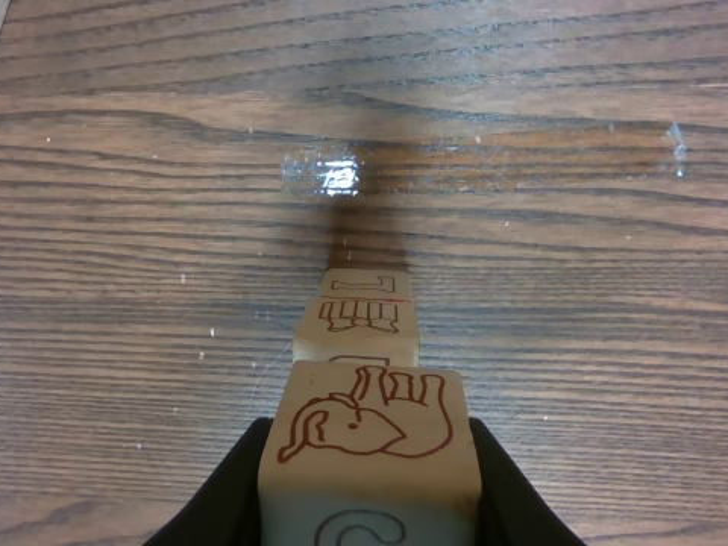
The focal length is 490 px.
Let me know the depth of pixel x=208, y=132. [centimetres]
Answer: 16.3
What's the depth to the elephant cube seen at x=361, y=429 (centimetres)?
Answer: 7.9
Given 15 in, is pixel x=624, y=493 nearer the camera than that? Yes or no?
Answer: Yes.
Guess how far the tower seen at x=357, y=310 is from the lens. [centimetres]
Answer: 13.1
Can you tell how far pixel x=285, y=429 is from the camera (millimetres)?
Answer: 78
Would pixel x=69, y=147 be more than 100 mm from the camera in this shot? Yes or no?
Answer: Yes.
